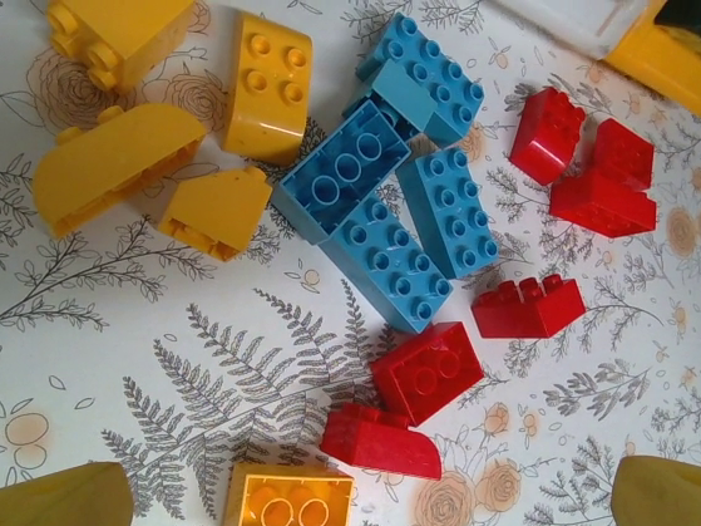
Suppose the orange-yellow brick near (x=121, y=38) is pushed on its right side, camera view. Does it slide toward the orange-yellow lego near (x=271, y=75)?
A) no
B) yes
A)
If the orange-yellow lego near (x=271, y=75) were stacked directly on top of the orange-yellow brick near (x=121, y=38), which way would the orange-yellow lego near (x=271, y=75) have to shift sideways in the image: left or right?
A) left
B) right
A)
